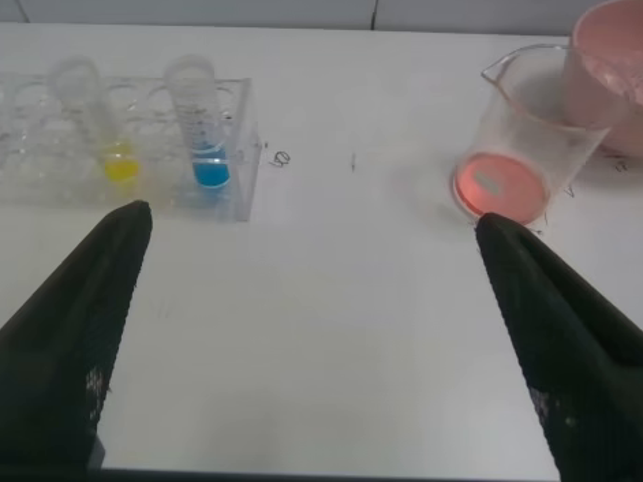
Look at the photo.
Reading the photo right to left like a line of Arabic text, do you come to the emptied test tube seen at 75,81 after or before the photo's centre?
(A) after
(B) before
(A)
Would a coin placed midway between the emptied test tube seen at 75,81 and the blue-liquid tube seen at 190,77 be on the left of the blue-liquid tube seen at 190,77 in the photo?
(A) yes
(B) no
(A)
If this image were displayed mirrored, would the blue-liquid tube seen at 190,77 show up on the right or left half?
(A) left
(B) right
(B)
